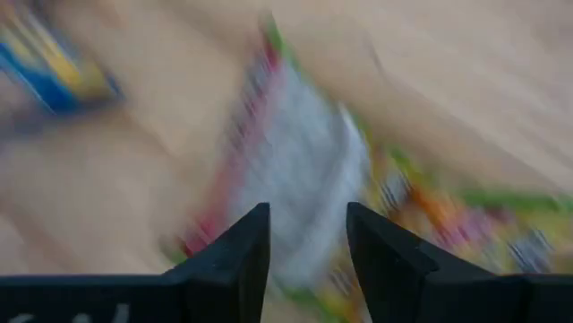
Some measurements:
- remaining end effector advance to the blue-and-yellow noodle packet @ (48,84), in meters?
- The fingertips would come level with the blue-and-yellow noodle packet @ (48,84) after a forward move of 0.191m.
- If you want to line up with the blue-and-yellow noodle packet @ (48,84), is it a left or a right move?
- Horizontally, the blue-and-yellow noodle packet @ (48,84) is offset from the gripper to the left.
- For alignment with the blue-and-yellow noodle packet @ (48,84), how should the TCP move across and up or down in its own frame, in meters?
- The sideways and vertical offset from the gripper's axis to the blue-and-yellow noodle packet @ (48,84) is 0.240m to the left and 0.029m up.
